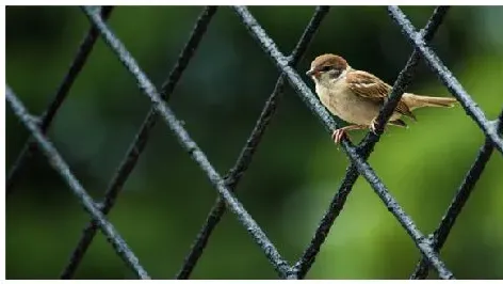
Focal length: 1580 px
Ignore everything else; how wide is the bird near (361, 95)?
Roughly 6.5 centimeters.
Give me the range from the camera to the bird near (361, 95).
Roughly 135.4 centimeters.
